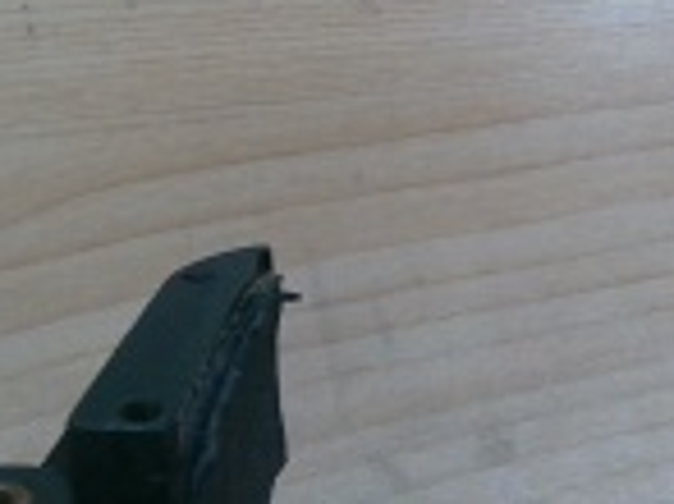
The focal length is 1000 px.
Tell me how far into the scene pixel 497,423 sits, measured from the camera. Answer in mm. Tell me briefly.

Pixel 497,423 appears at a camera distance of 149 millimetres.

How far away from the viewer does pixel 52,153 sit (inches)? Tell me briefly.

The estimated depth of pixel 52,153 from the camera is 6.9 inches.

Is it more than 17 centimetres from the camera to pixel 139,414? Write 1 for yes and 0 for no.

0

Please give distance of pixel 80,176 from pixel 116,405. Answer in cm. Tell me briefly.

The estimated distance from pixel 116,405 to pixel 80,176 is 10.5 centimetres.

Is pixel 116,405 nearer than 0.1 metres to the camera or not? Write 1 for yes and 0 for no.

1

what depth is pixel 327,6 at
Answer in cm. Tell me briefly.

The range from the camera to pixel 327,6 is 19.8 centimetres.

